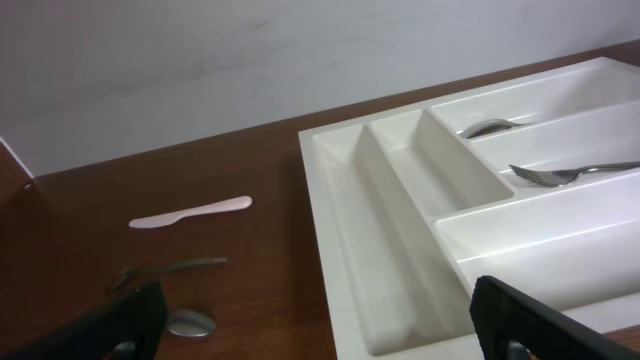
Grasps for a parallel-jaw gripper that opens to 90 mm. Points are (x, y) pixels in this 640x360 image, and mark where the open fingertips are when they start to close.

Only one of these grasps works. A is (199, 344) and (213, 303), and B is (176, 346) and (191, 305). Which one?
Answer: B

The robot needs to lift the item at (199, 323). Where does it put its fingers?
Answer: [[179, 353], [202, 299]]

